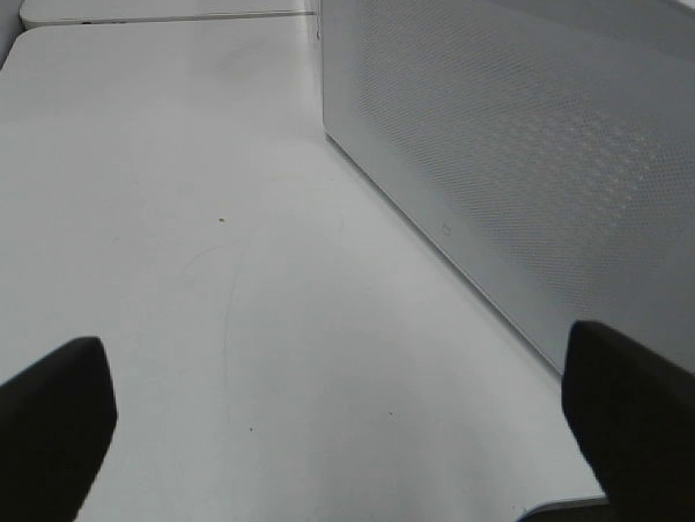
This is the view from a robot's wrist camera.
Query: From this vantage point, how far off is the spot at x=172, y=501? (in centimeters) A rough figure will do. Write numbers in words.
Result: Thirty-four centimetres
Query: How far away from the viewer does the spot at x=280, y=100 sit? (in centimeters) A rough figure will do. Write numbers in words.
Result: Fifty-eight centimetres
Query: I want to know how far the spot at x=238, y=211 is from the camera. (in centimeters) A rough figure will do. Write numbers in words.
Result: Forty-eight centimetres
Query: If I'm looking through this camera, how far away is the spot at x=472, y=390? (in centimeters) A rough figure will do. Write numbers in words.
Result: Thirty-eight centimetres
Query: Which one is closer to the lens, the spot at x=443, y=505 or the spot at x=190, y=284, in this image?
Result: The spot at x=443, y=505
